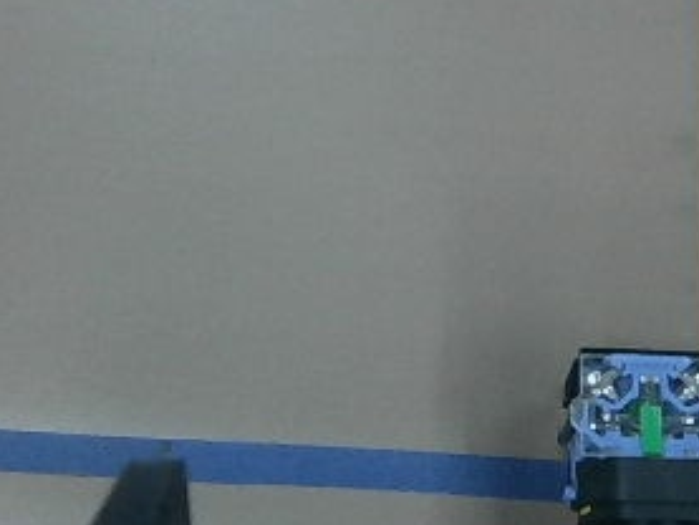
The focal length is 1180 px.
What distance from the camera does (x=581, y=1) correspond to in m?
0.33

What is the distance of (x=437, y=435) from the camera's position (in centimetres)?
29.5

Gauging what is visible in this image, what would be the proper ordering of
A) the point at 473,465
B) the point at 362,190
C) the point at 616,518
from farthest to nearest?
the point at 362,190
the point at 473,465
the point at 616,518

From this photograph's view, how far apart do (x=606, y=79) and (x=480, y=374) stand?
0.09 meters

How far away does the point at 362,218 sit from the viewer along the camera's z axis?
1.022ft

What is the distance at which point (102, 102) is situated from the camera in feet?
1.06

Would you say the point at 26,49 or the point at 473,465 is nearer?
the point at 473,465

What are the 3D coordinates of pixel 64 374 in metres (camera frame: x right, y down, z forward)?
(-0.071, 0.028, 0.303)

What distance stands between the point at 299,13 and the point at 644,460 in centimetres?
15.5

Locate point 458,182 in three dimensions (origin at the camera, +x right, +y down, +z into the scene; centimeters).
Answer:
(2.9, -2.1, 31.3)

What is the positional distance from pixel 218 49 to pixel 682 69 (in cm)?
12.8

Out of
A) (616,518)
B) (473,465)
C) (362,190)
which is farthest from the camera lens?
(362,190)

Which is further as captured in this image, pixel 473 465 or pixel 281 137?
pixel 281 137

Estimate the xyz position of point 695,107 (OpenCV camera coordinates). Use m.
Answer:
(0.095, -0.043, 0.316)

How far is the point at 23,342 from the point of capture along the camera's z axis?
30.6 centimetres

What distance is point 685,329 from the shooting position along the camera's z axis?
0.30 meters

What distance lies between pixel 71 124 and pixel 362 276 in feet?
0.29

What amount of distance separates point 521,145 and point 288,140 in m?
0.06

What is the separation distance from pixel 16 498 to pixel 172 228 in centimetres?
7.6

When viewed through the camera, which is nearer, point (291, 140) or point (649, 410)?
point (649, 410)

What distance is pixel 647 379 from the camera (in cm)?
26.8

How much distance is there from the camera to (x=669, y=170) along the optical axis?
0.31 metres

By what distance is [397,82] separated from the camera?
12.67 inches
